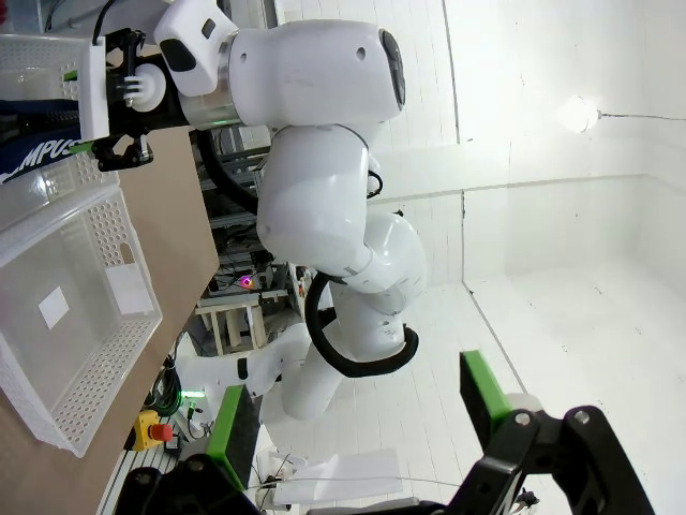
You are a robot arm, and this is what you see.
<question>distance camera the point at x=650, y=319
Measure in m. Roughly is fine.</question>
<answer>3.20 metres or so.</answer>
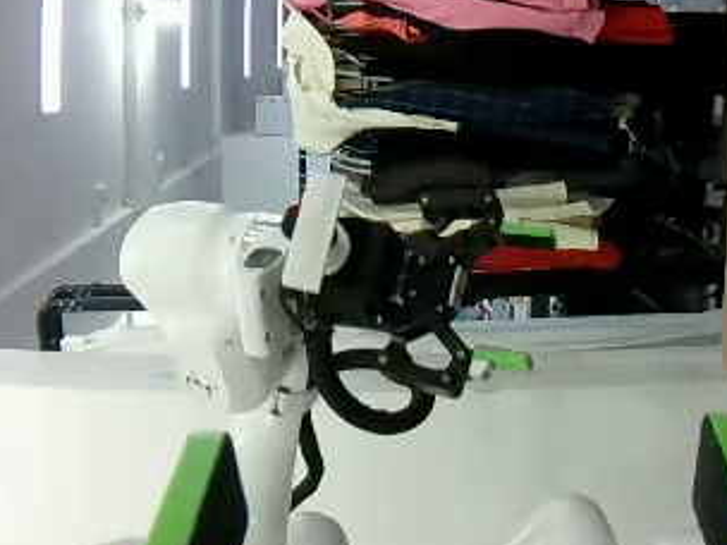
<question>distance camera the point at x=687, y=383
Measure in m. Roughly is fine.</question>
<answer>2.02 metres or so.</answer>
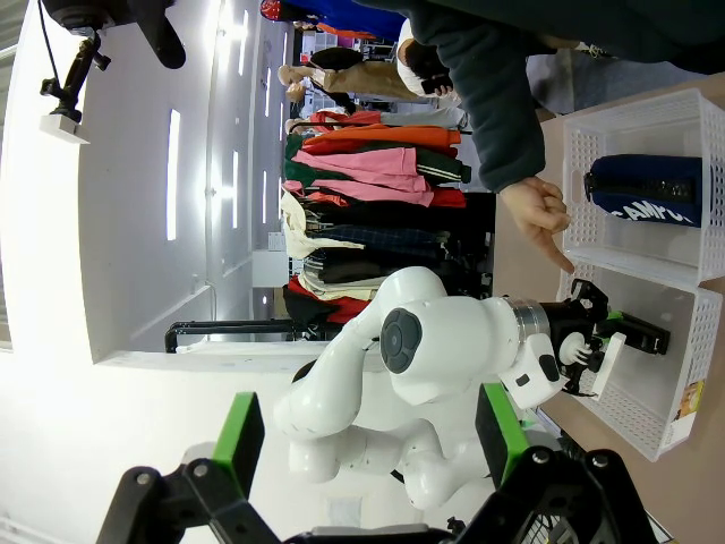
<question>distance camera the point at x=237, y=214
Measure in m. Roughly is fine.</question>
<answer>5.29 metres or so.</answer>
